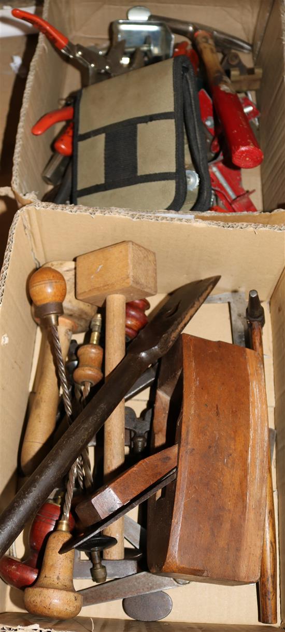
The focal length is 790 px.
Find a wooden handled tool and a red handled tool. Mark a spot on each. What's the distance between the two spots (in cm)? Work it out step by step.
Wooden handled tool: at (269, 514), depth ≈ 78.0 cm
Red handled tool: at (228, 106), depth ≈ 93.0 cm
Difference across the image ≈ 44.2 cm
Depth difference = 93.0 - 78.0 = 15.0 cm
Straight-line distance = √(difference across the image² + depth difference²) = √(44.2² + 15.0²) = 46.7 cm
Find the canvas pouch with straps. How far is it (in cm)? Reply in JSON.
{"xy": [140, 140], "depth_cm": 89.9}
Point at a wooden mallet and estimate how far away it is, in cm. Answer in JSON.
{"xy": [116, 289], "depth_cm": 80.5}
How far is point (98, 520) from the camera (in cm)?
69.6
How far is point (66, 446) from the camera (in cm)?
70.4
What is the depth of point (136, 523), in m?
0.789
